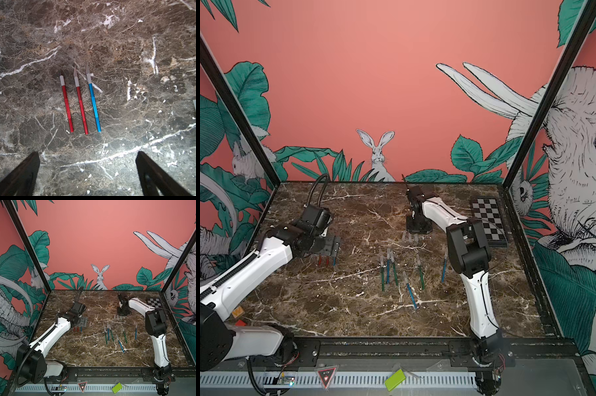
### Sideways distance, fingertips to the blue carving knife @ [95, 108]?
My estimate is 1.7 centimetres to the right.

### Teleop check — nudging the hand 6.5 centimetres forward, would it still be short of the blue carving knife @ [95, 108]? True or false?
true

